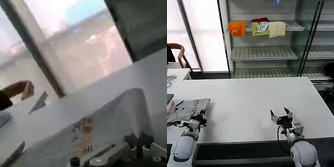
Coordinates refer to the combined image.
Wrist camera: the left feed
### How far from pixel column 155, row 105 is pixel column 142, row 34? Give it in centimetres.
89.5 cm

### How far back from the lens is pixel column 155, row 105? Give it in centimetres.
31.8 cm

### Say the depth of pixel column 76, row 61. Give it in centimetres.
178.1 cm

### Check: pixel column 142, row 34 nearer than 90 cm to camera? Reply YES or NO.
NO

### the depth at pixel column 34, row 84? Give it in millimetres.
1933 mm

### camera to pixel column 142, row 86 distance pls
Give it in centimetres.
40.8 cm

